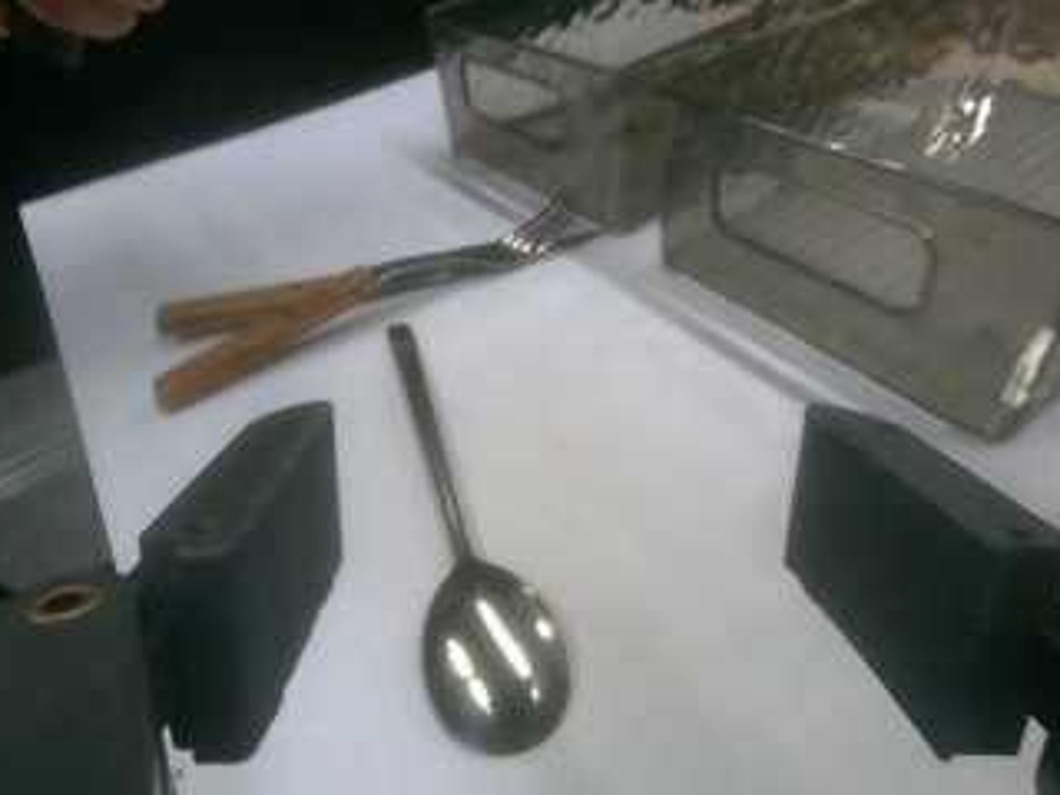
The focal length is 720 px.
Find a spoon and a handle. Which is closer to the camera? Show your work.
Spoon: at (491, 637), depth ≈ 19.4 cm
Handle: at (263, 339), depth ≈ 29.0 cm
Depths: 19.4 < 29.0
Answer: spoon
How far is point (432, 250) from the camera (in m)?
0.350
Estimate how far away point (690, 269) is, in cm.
29.9
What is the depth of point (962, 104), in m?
0.383
